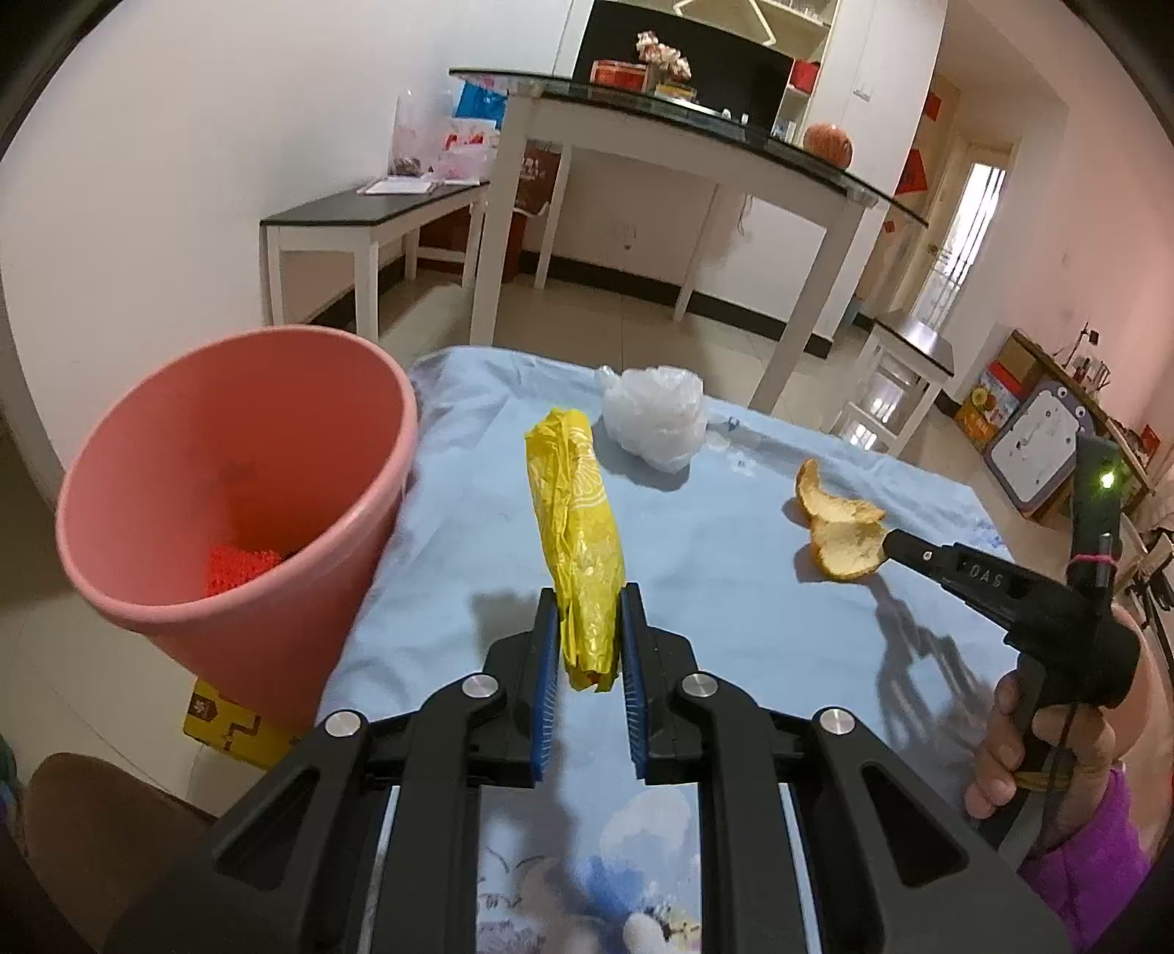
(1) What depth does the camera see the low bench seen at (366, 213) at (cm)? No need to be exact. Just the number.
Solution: 75
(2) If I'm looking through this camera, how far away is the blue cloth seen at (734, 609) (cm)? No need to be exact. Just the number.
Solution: 21
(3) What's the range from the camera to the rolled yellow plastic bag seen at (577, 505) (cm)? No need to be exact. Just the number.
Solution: 13
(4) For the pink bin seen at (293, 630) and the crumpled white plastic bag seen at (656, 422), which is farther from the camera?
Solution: crumpled white plastic bag
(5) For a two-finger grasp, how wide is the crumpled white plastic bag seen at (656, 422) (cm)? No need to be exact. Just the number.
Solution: 6
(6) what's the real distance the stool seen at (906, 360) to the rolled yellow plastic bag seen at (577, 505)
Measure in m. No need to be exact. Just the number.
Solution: 1.45
